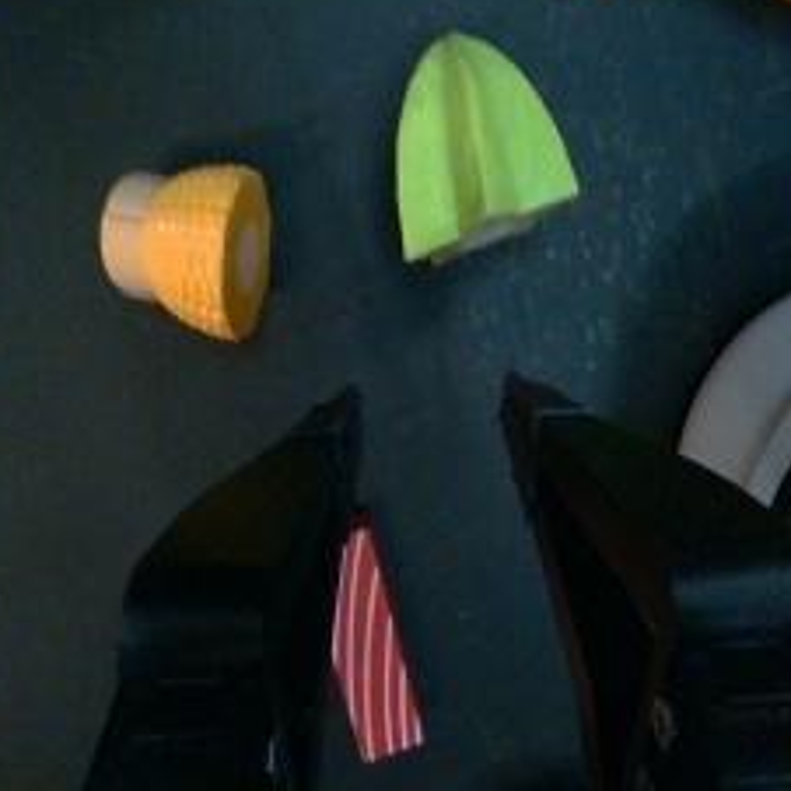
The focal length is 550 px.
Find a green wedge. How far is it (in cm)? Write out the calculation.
Position in the image: (481, 152)
Edge pixels: (395, 165), (547, 110)
Span in the image = √((547 − 395)² + (165 − 110)²) = 162 px
True span ≈ 4.4 cm
Distance = focal length × true span / span in the image = 550 × 4.4 / 162 = 14.9 cm
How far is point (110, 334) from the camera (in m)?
0.186
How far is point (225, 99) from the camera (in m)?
0.174
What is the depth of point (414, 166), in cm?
15.1
